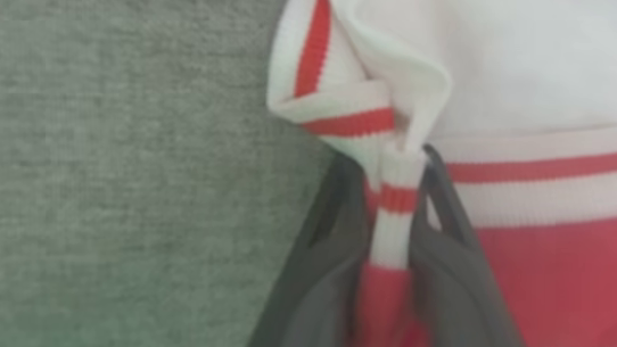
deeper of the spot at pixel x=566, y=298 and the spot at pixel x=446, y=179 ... spot at pixel x=566, y=298
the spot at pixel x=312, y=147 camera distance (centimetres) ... 10.1
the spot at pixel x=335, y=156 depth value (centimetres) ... 9.4
